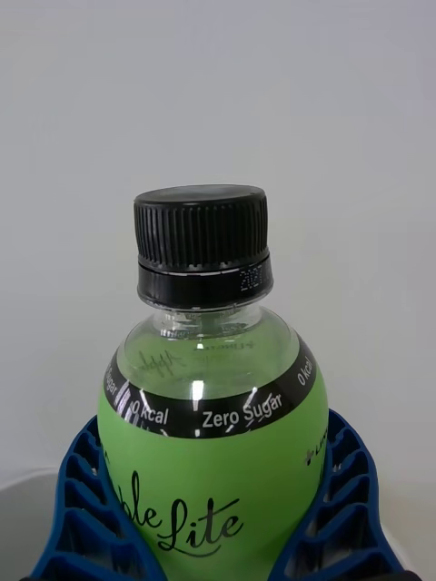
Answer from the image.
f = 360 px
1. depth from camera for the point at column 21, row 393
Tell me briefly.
31.9 centimeters or so.
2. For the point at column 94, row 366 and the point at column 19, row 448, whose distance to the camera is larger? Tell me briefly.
The point at column 19, row 448 is farther.
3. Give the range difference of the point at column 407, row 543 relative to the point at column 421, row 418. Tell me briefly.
Roughly 4.8 centimeters farther from the camera.
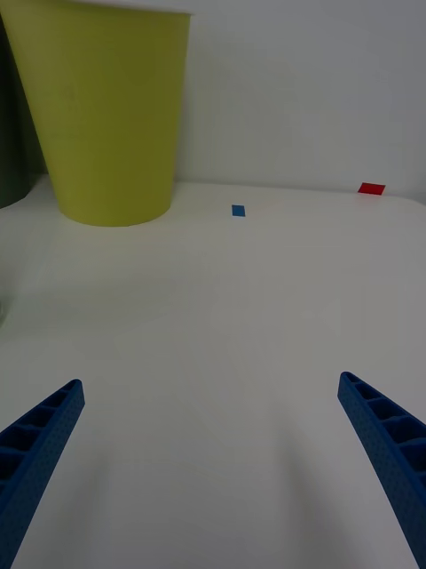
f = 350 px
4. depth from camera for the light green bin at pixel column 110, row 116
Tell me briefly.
35.9 centimeters or so.
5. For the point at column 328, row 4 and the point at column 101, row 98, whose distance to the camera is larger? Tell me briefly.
The point at column 328, row 4 is farther.
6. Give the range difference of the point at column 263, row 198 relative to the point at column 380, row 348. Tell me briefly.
Roughly 25.8 centimeters farther from the camera.
